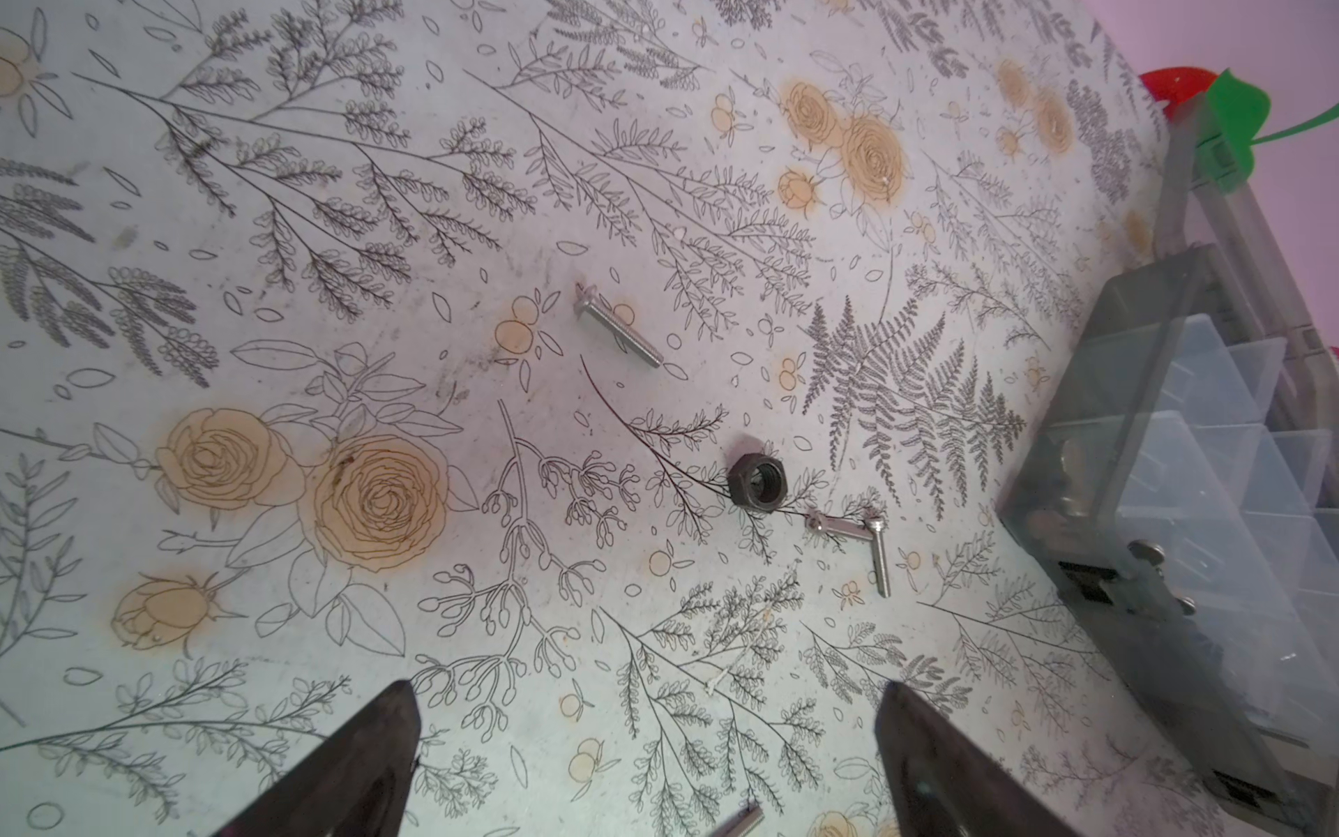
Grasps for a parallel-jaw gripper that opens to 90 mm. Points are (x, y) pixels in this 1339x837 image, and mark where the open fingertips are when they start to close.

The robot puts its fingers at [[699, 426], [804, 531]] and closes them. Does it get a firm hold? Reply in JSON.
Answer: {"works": true}

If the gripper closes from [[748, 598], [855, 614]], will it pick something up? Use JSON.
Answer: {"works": false, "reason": "misses"}

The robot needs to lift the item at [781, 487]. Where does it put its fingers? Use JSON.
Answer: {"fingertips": [[752, 426], [752, 542]]}

